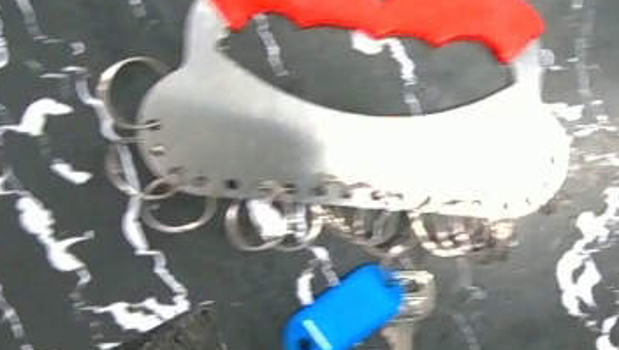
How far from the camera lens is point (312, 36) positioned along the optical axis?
27.1cm

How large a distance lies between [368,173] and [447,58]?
0.164 feet

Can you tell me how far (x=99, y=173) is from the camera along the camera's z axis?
27.6 centimetres

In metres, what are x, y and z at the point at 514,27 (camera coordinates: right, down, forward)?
(0.074, -0.053, 0.270)

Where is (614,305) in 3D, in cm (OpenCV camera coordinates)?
(12.4, 5.3, 29.2)

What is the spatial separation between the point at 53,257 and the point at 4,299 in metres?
0.022

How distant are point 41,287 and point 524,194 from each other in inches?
6.93

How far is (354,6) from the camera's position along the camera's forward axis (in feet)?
0.879

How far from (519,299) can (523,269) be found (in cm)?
1.2

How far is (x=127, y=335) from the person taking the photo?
0.286 m

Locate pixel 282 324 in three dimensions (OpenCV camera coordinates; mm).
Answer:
(-9, 56, 287)

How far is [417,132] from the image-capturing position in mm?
277

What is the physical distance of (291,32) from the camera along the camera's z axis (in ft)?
0.887

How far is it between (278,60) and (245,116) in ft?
0.074

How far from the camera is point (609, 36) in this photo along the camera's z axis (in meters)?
0.274

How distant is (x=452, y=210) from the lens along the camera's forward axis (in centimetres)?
28.3

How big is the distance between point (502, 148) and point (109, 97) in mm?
137

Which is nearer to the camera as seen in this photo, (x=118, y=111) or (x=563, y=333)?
(x=118, y=111)

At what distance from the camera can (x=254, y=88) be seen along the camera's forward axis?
0.894 ft
